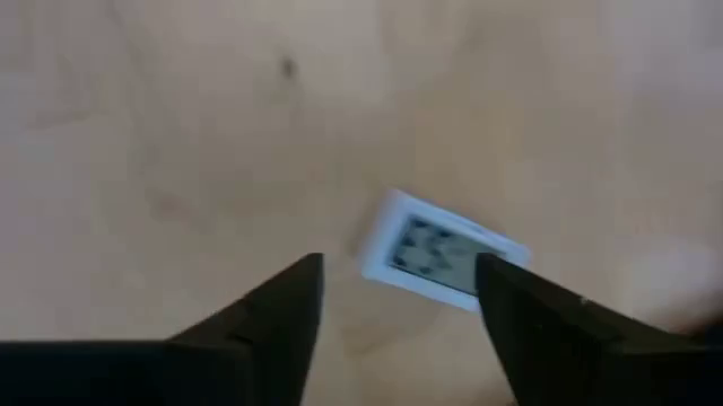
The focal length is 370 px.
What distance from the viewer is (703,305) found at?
0.212m

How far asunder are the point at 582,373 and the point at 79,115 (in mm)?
148

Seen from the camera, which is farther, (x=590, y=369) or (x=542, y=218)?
(x=542, y=218)

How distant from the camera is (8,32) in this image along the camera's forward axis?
10.4cm

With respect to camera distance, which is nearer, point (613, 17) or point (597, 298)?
point (613, 17)

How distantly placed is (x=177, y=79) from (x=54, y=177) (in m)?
0.051

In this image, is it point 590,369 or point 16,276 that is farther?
point 16,276

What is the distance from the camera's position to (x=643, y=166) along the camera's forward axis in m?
0.173

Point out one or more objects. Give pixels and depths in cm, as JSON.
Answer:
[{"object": "small white block", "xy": [444, 262], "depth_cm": 15.0}]

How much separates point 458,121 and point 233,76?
8.5cm

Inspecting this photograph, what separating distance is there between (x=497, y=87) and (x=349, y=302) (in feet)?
0.351

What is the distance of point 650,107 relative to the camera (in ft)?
0.540

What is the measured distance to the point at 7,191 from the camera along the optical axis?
0.377 ft

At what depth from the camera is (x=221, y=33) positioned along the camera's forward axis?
0.117m

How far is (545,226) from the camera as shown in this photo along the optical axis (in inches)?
6.66

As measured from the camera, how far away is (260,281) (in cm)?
14.4

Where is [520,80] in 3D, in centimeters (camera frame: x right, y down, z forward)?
(6.3, -5.0, 14.6)

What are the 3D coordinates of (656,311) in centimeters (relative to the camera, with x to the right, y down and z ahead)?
(16.6, 6.0, 20.4)
